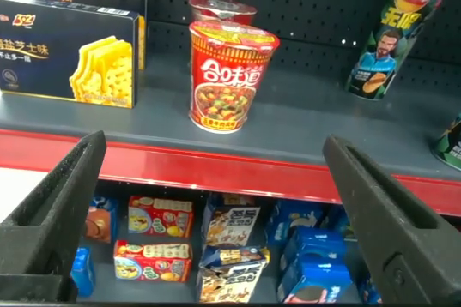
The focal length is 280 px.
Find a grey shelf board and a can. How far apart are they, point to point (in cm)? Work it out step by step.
Grey shelf board: at (304, 110), depth ~ 41.5 cm
Can: at (407, 14), depth ~ 40.4 cm
Offset across the image ~ 19.8 cm
Depth offset = 41.5 - 40.4 = 1.1 cm
Total distance = sqrt(offset across the image**2 + depth offset**2) = sqrt(19.8**2 + 1.1**2) = 19.8 cm
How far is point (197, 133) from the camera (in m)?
0.319
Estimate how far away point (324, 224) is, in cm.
71.1
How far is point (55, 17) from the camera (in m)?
0.279
